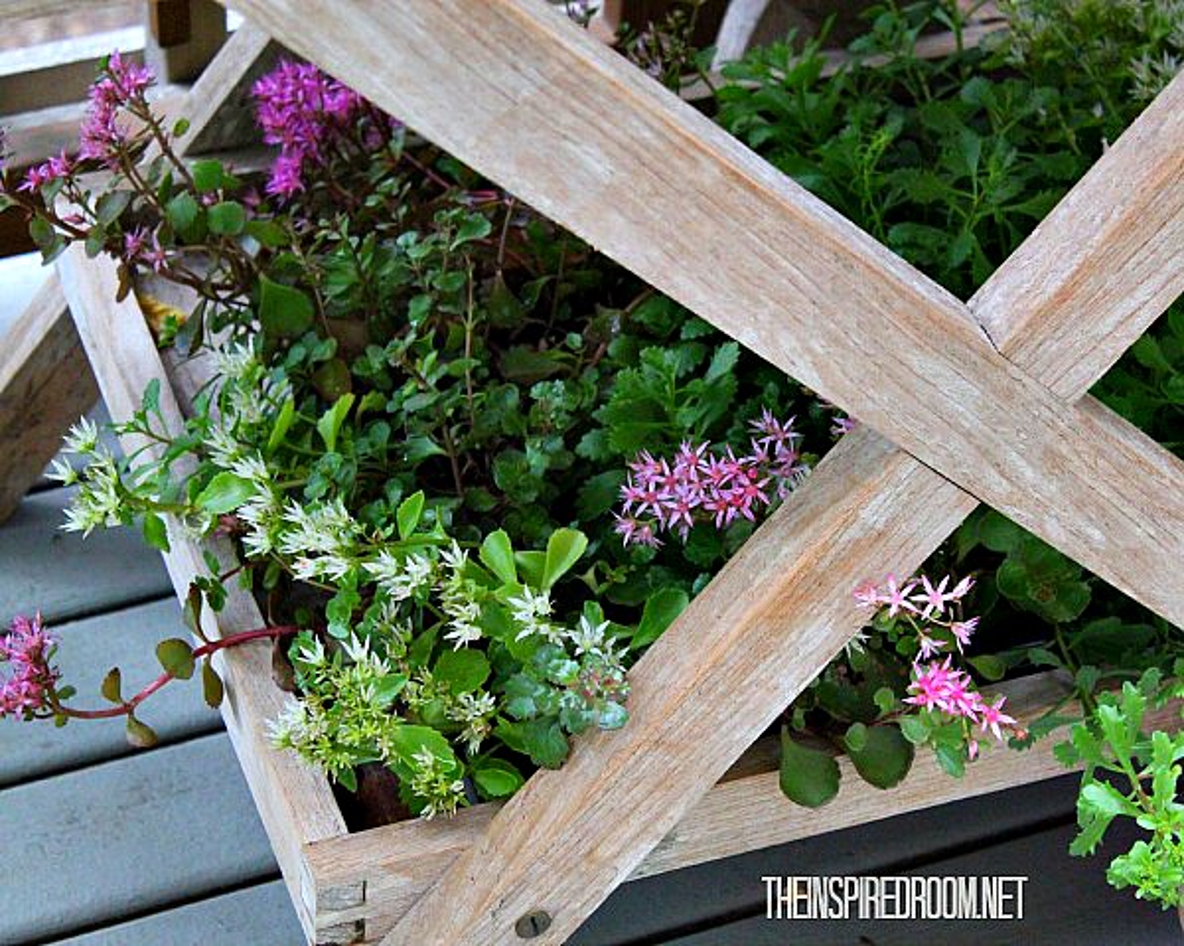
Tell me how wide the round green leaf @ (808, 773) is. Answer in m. 0.03 meters
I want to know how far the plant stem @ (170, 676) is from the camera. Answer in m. 1.27 meters
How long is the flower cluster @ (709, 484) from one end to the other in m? 0.08 meters
